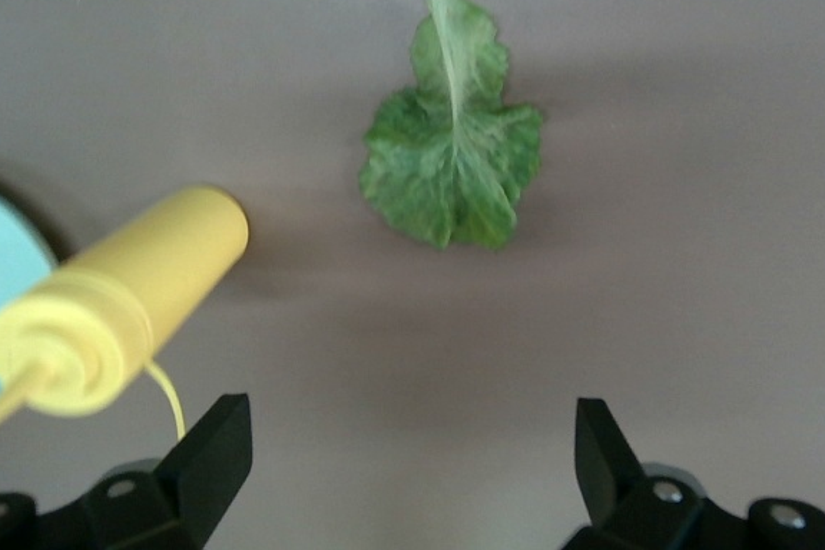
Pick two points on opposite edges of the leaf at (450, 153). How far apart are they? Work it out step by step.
True size ≈ 14.3 cm
Opposite edges: (417, 239), (495, 42)
Size in the image = √((495 − 417)² + (239 − 42)²) = 212 px
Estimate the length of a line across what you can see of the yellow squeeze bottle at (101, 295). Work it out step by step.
True size ≈ 6.3 cm
Opposite edges: (74, 258), (150, 362)
Size in the image = √((150 − 74)² + (362 − 258)²) = 129 px
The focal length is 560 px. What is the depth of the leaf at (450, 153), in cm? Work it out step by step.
Depth = focal length × true size / size in the image = 560 × 14.3 / 212 = 37.8 cm
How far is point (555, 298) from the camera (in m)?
0.412
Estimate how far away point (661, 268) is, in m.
0.400
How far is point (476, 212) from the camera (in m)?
0.379
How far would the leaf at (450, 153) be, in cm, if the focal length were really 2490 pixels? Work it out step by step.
Depth = focal length × true size / size in the image = 2490 × 14.3 / 212 = 168.0 cm
